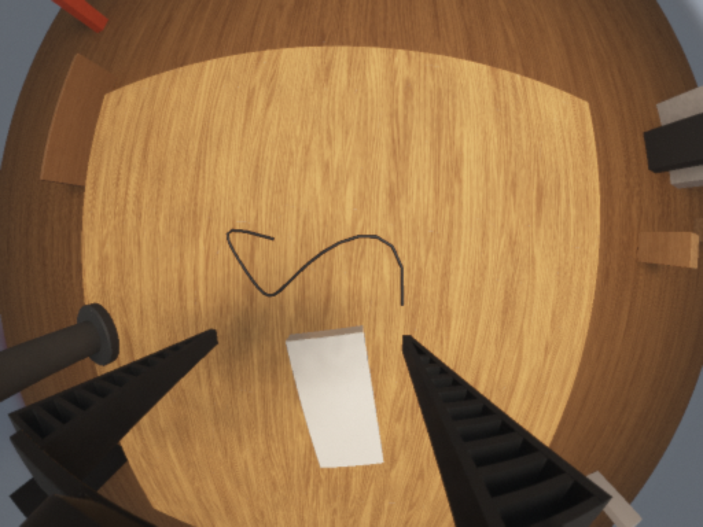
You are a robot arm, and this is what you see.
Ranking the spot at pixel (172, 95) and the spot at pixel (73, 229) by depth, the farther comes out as the spot at pixel (73, 229).
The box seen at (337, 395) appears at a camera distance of 24.5 centimeters.
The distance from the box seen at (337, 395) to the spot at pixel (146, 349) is 24.8 centimeters.
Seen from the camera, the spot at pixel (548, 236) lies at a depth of 24.7 centimeters.
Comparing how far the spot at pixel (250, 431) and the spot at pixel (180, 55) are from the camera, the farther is the spot at pixel (180, 55).
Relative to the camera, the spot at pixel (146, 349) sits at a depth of 27.1 centimeters.
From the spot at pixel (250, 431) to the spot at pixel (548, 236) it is 40.9 centimeters.
